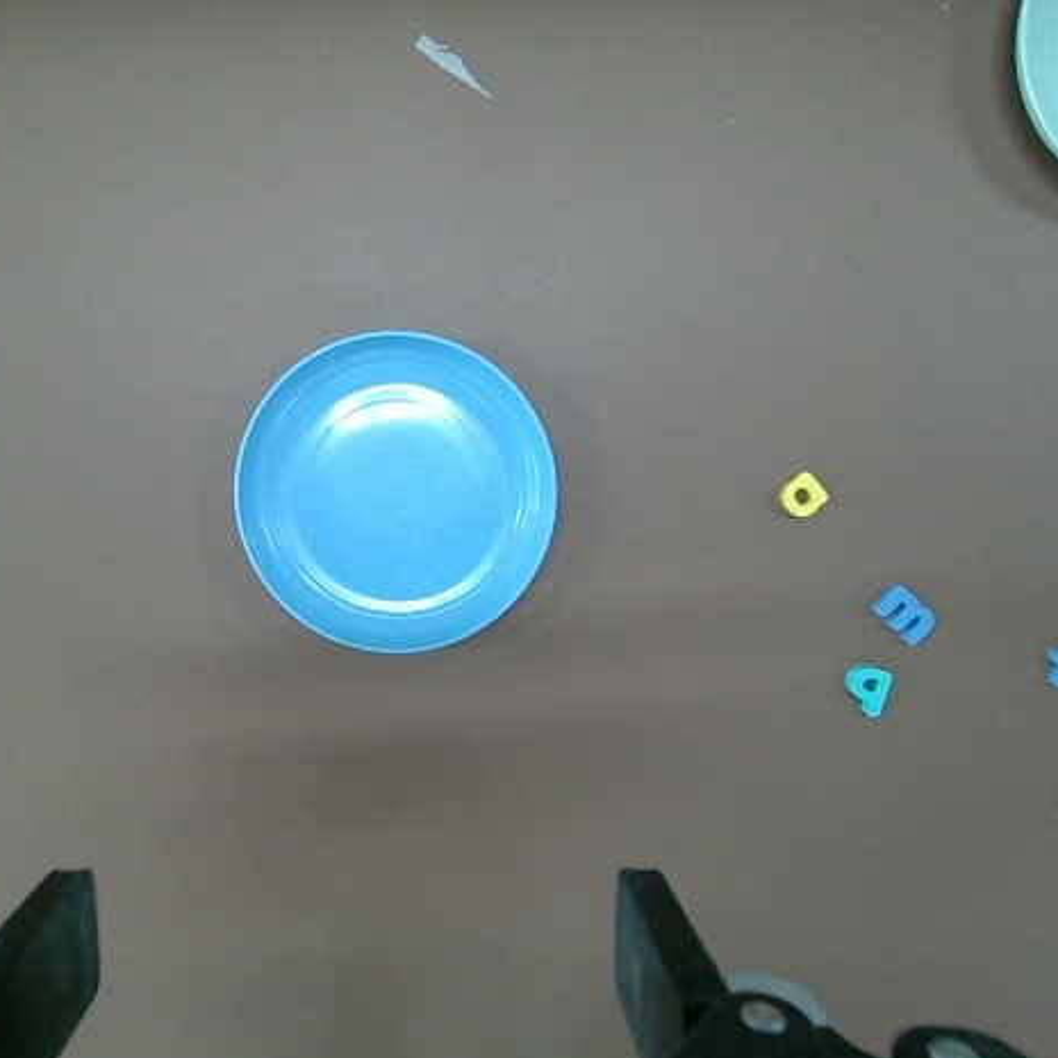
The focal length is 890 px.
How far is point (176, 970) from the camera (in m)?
0.61
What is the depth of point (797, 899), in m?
0.59
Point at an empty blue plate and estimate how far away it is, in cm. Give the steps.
Position in the image: (399, 492)
Opposite edges: (233, 491), (558, 491)
Span in the image = 558 - 233 = 325 px
Physical span: about 20.0 cm
Distance = focal length * physical span / span in the image = 890 * 20.0 / 325 = 54.8 cm
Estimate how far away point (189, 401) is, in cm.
56.1
